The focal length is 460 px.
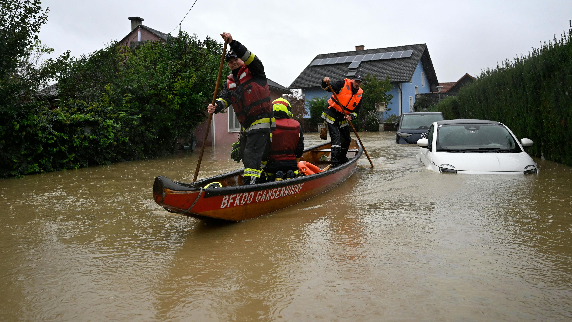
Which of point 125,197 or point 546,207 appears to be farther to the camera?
point 125,197

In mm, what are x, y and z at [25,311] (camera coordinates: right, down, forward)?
(-1741, 1005, 3078)

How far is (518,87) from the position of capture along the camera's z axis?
12.1m

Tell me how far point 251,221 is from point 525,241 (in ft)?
9.70

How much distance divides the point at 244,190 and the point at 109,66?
1047 cm

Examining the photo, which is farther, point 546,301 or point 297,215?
point 297,215

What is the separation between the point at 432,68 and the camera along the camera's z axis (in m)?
47.5

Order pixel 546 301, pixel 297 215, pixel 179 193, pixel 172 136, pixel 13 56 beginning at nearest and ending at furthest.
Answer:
pixel 546 301 < pixel 179 193 < pixel 297 215 < pixel 13 56 < pixel 172 136

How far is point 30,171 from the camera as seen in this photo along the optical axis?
10.4m

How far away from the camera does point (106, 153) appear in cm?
1244

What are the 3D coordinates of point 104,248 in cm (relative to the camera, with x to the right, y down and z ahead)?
(-180, 86, 455)

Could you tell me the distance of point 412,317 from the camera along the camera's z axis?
2.88m

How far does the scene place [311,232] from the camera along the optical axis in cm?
500

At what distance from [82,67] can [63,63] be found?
229cm

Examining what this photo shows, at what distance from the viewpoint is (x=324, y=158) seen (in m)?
10.9

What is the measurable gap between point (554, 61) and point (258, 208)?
790cm

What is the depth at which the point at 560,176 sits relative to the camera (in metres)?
8.45

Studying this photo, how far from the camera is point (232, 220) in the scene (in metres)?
5.38

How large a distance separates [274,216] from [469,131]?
17.2 ft

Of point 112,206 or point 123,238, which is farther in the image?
point 112,206

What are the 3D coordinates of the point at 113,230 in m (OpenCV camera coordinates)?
(-1.98, 0.80, 5.29)

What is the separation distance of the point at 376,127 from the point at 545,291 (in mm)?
33173

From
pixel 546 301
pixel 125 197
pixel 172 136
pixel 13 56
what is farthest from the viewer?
pixel 172 136
